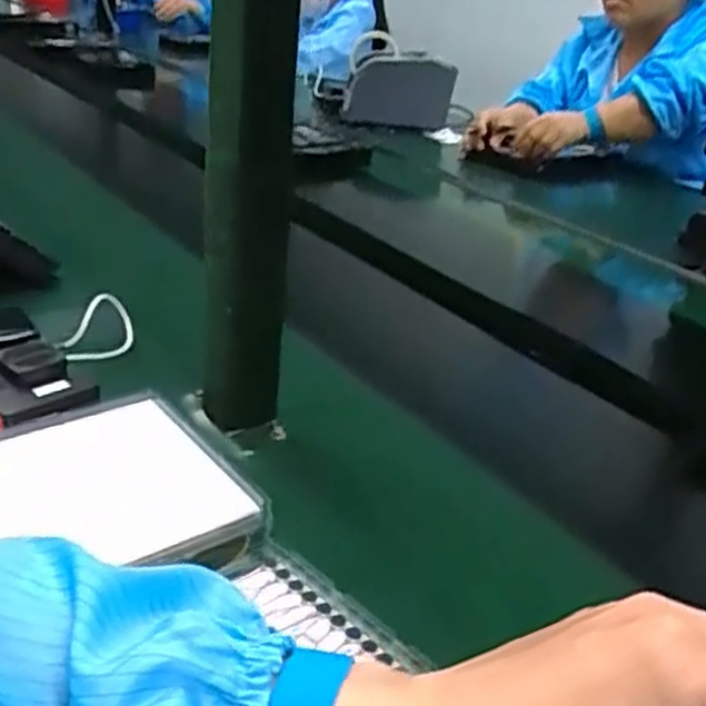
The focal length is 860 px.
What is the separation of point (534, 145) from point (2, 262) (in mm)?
926

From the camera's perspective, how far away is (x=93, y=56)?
223.8 centimetres

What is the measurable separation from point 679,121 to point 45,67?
1.758 m

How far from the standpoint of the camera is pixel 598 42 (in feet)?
5.321

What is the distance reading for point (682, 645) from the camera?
24.5cm

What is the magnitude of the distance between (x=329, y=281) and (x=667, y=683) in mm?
787

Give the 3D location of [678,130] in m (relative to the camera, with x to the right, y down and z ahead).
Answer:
(0.539, -0.369, 1.434)

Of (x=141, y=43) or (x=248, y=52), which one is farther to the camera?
(x=141, y=43)

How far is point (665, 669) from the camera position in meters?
0.242

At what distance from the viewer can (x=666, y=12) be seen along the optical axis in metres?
1.535

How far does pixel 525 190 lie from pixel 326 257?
1.949 ft

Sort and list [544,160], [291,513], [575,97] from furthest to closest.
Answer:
[575,97] → [544,160] → [291,513]

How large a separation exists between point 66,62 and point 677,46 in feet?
5.467

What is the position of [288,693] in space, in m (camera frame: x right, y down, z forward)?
(-0.020, 0.104, 0.262)

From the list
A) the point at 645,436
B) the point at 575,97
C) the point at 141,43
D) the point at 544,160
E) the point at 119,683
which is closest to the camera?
the point at 119,683

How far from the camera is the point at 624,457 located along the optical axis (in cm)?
90.0

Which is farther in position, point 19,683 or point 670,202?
point 670,202

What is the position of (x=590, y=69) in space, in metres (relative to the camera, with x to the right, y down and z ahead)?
(0.451, -0.538, 1.636)

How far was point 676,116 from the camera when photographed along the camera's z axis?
1419mm

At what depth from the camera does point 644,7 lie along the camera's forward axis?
153.3 centimetres

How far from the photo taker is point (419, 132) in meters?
1.716

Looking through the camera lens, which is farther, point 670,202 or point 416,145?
point 416,145

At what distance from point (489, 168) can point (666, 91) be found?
311mm
